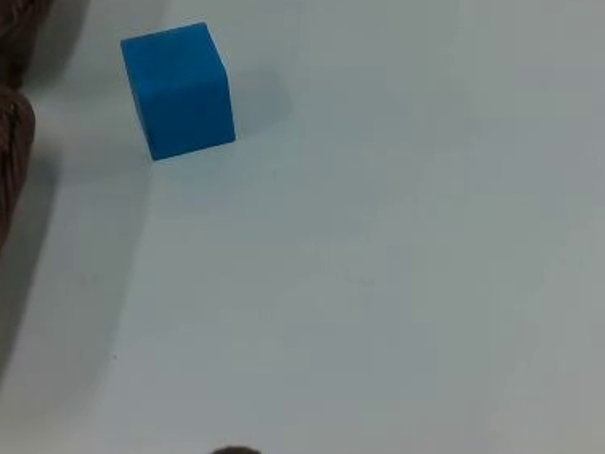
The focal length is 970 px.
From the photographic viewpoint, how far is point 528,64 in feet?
1.937

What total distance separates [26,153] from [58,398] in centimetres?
11.7

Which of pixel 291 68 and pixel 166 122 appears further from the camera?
pixel 291 68

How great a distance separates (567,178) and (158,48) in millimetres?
232

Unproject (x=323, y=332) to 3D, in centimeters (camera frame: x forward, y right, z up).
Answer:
(46.6, 1.0, -5.1)

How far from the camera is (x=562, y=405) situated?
435mm

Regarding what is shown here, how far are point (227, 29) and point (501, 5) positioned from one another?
17.6 cm

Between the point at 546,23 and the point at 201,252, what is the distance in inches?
10.71

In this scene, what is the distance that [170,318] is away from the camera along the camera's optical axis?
1.561 feet

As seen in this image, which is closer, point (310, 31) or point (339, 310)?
point (339, 310)

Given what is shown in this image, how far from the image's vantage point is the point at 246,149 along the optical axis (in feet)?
1.810

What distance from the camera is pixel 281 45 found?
0.612 m

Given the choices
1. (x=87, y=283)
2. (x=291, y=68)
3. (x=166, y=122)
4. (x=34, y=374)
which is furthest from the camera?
(x=291, y=68)

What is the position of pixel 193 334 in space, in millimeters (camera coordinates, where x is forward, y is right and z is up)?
(469, -52, -52)

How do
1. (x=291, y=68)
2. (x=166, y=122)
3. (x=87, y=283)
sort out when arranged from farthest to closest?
(x=291, y=68) > (x=166, y=122) > (x=87, y=283)

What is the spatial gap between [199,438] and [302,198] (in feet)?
0.497

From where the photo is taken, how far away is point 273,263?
0.496m

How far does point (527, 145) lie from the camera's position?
0.545m

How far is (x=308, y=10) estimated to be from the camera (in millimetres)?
635

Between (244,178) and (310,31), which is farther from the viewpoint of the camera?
(310,31)

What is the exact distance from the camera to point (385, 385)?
0.445 m

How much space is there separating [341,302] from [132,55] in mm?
180

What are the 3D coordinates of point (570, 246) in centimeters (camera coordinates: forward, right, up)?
(49.6, 13.6, -1.0)
